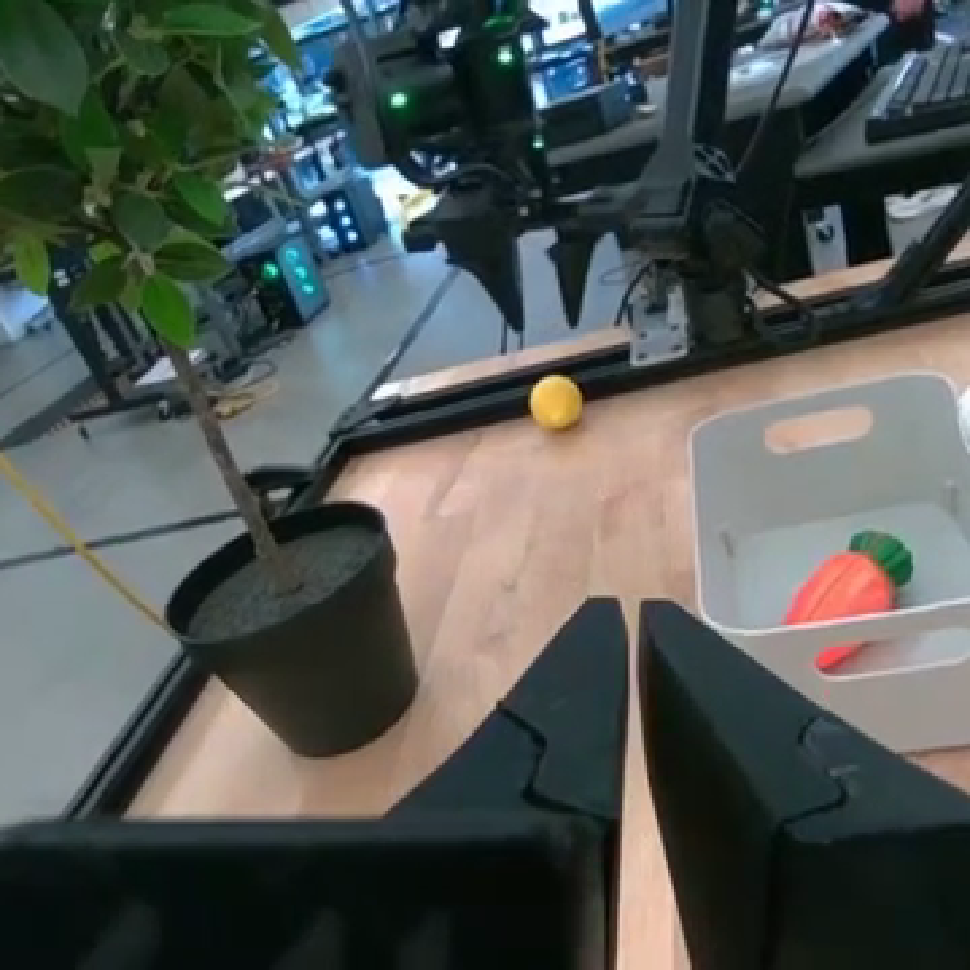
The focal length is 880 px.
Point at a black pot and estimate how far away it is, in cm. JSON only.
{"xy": [319, 672], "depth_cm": 42.5}
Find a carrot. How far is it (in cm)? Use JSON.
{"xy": [852, 588], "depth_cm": 40.2}
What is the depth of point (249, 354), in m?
4.548
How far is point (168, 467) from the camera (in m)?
3.579
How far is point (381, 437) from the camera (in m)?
0.817
